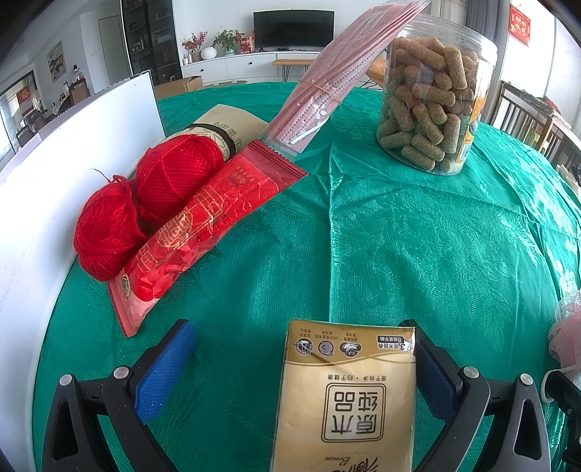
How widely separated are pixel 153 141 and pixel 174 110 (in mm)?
158

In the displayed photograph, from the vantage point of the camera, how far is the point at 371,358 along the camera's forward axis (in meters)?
0.072

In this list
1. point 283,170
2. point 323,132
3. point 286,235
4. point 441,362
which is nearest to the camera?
point 441,362

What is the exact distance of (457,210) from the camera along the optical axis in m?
0.161

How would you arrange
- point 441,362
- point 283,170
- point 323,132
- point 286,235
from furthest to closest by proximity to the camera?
point 323,132 > point 286,235 > point 283,170 > point 441,362

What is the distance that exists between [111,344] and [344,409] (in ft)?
0.420

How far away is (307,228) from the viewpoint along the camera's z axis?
0.148 m

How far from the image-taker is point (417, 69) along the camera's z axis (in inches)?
5.41

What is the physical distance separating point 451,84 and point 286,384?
0.230 metres

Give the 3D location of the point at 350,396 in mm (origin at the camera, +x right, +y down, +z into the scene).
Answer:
(20, 53, 63)

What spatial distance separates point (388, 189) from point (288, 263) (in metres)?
0.104

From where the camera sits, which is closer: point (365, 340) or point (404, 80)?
point (365, 340)

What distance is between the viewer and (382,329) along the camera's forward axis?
0.079 meters

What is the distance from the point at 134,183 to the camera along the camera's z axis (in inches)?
4.31

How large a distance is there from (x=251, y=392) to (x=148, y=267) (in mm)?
77

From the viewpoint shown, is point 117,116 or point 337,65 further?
point 117,116

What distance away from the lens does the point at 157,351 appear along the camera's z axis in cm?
7.4

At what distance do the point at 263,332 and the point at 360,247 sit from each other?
0.247 ft

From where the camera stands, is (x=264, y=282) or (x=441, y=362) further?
(x=264, y=282)

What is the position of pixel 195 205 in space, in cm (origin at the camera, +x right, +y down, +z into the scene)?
(-4.5, -1.5, 10.6)

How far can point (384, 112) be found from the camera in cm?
20.5

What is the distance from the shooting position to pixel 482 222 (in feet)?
0.501

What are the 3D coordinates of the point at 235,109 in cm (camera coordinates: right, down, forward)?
(-5.8, -13.3, 21.6)
